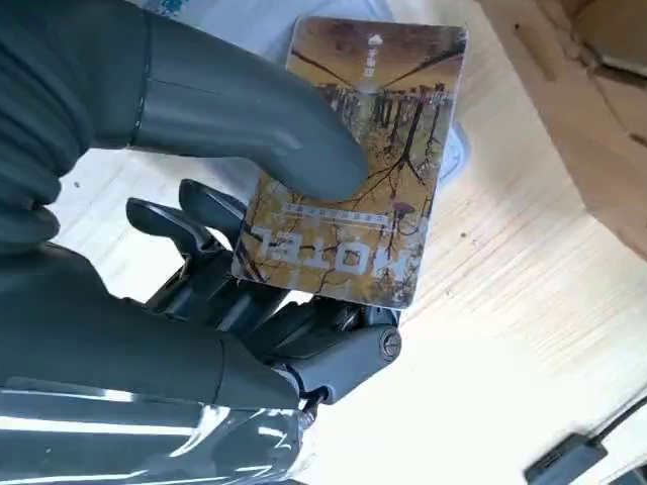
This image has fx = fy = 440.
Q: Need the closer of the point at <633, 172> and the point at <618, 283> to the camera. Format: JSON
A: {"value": "point at <633, 172>"}
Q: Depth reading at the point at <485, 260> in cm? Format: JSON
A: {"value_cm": 24.8}
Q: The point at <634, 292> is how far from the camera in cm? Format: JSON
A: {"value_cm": 29.3}
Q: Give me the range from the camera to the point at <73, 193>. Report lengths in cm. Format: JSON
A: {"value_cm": 19.3}
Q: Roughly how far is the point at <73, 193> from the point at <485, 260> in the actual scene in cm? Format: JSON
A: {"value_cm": 21.0}
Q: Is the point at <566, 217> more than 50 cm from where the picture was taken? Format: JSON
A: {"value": false}
